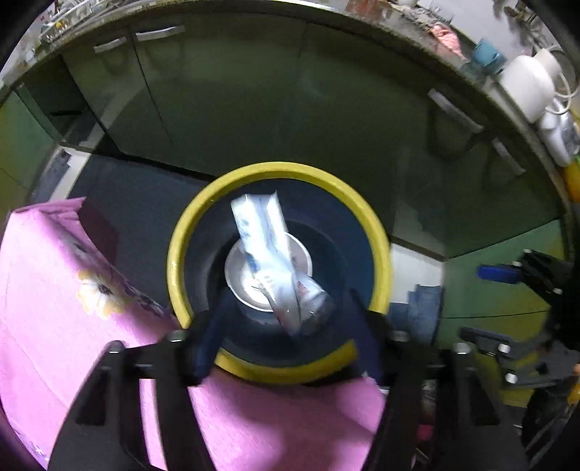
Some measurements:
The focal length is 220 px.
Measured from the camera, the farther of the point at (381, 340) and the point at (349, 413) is the point at (349, 413).
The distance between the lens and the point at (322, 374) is 18.9 centimetres.
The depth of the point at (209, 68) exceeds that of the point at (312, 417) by 20.7 centimetres.
